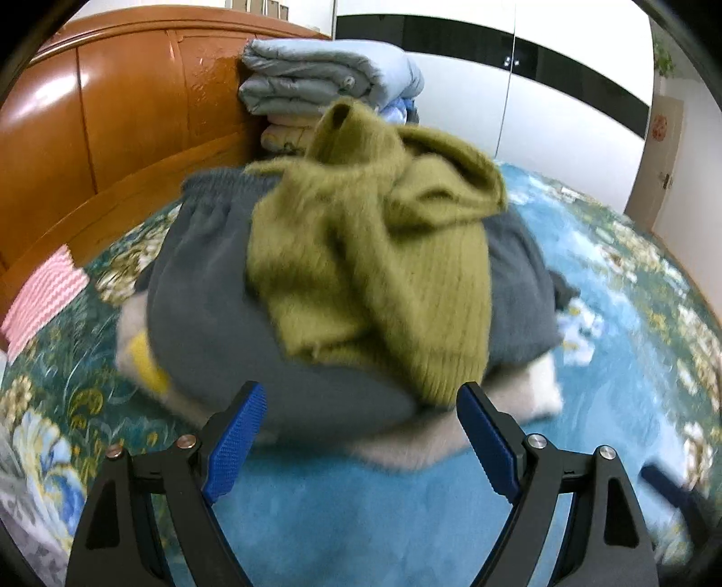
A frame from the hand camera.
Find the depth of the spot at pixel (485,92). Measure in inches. 42.3 in
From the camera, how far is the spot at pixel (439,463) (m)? 0.130 m
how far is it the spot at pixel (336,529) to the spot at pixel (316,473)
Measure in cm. 3.3 cm
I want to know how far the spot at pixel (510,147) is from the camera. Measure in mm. 1229 mm
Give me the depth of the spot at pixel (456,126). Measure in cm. 125.0 cm
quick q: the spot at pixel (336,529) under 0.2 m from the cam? yes
